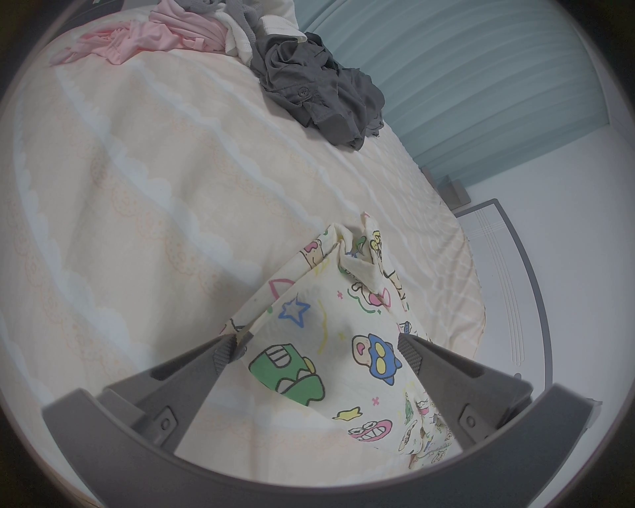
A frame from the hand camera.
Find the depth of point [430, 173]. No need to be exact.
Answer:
1.26 meters
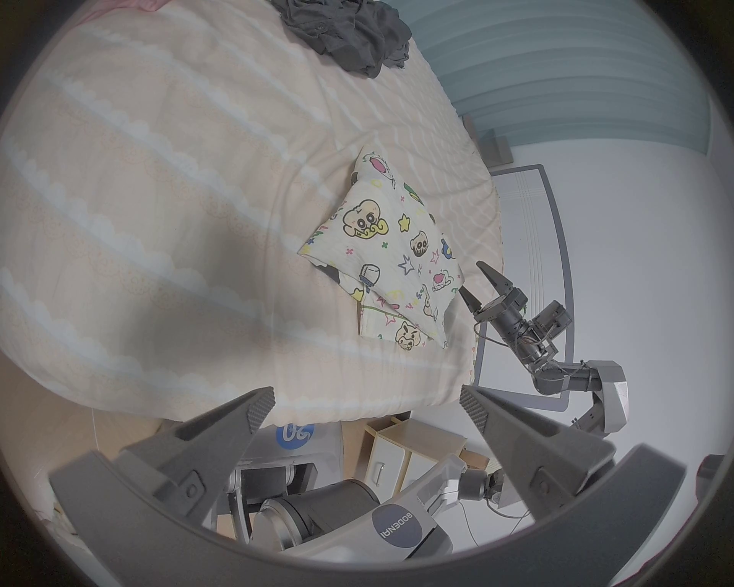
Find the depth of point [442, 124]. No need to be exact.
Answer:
0.59 meters
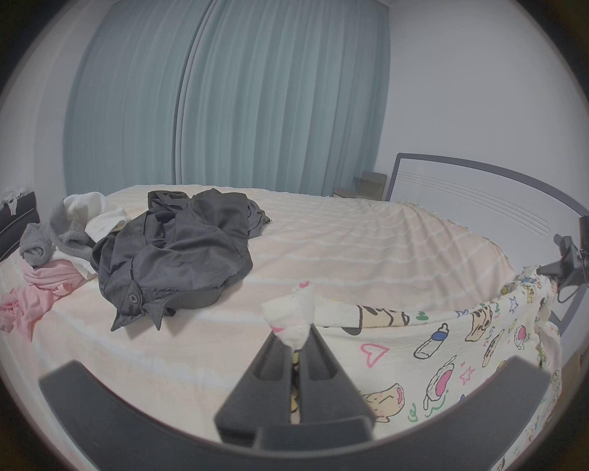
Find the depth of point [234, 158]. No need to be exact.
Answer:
1.13 meters
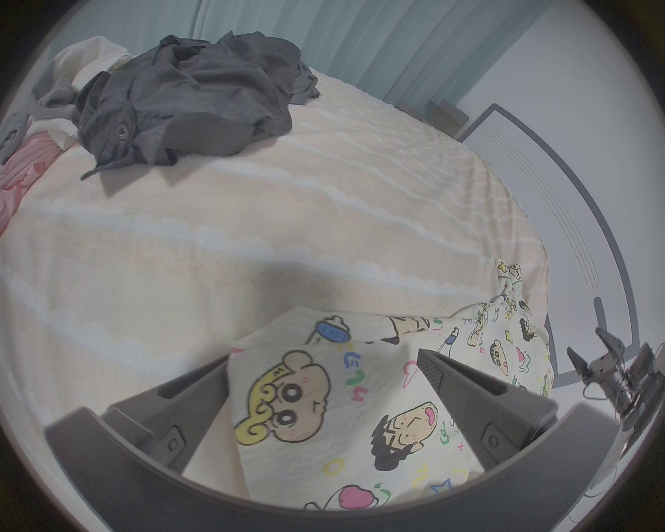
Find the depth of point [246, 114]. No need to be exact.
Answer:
0.12 meters
